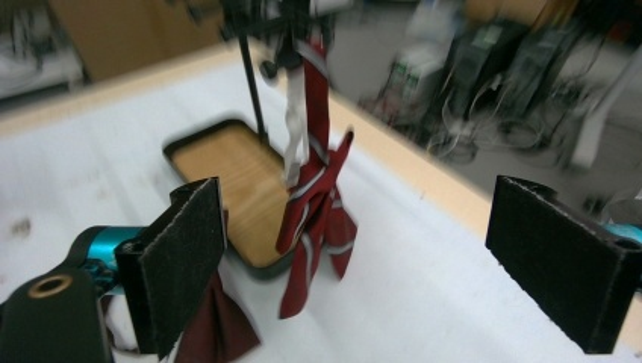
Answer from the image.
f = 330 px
<question>Give the depth of the point at x=246, y=313 relative to the camera. Use centimeters. Just the number.</question>
<answer>26</answer>
<question>Calculate the distance from the point at x=459, y=91 to the point at x=38, y=26. Use centimeters. Just the number.</question>
<answer>226</answer>
<question>How much distance separates the camera from the point at x=273, y=145? Use centimeters. Just the number.</question>
<answer>38</answer>
<question>At what distance from the camera does the point at x=539, y=40 appear? Use centimeters. Just the number.</question>
<answer>134</answer>
<question>Determine whether the point at x=568, y=271 is located at a distance greater than 3 cm from the camera.</question>
<answer>Yes</answer>
<question>Straight-line distance, the point at x=273, y=145 to the point at x=568, y=271? Use centimeters. Just the number.</question>
<answer>33</answer>
